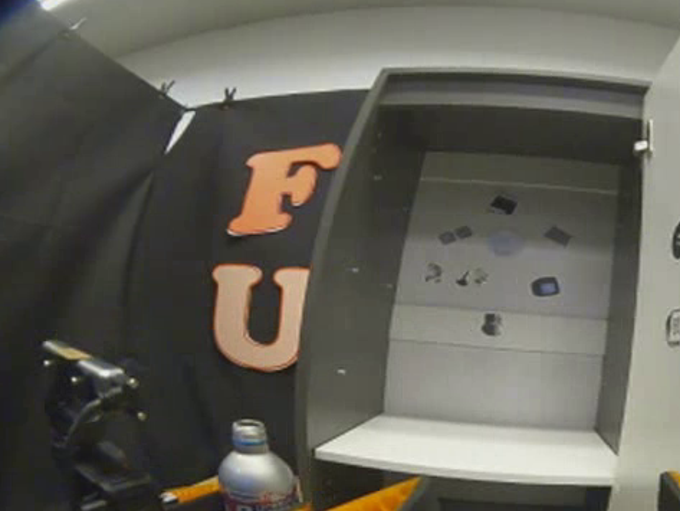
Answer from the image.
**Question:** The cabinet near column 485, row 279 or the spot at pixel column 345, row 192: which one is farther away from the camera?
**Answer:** cabinet near column 485, row 279

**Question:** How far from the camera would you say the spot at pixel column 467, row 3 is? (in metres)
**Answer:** 1.791

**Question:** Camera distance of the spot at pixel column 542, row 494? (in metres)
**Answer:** 0.712

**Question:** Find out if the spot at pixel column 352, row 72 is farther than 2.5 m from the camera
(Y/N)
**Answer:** N.

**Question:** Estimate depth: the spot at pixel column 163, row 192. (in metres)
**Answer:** 1.419

